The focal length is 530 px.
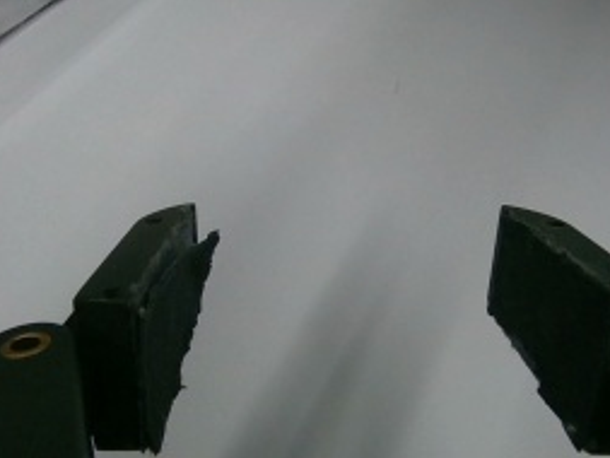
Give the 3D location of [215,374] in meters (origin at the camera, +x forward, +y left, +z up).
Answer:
(0.166, 0.028, -0.046)

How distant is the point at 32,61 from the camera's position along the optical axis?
0.230 m

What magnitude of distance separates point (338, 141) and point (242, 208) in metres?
0.051

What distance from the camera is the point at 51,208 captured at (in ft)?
0.634

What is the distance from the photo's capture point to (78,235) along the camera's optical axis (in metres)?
0.189

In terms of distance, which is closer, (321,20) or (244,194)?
(244,194)

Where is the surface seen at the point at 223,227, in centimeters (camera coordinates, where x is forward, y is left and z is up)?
(19.3, 3.0, 0.1)

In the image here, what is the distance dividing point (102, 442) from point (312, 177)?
0.147 metres

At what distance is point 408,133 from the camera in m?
0.221

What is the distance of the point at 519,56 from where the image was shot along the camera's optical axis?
0.249m

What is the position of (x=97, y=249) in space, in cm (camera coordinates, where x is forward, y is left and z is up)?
(18.6, 7.4, -0.7)

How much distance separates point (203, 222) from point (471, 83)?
0.453ft

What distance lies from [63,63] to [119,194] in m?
0.078

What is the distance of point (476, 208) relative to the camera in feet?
0.667

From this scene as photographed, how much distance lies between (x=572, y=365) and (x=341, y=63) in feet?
0.623

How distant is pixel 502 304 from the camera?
9.6cm

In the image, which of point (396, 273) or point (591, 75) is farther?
point (591, 75)

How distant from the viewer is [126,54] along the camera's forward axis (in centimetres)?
23.5

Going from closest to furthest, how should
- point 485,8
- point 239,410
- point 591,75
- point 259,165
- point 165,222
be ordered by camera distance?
1. point 165,222
2. point 239,410
3. point 259,165
4. point 591,75
5. point 485,8

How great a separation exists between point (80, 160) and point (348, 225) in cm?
10.8

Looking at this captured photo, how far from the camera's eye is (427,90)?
0.768 feet

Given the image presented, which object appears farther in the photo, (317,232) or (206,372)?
(317,232)

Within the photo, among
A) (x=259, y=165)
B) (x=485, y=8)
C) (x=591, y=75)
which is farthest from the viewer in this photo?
(x=485, y=8)
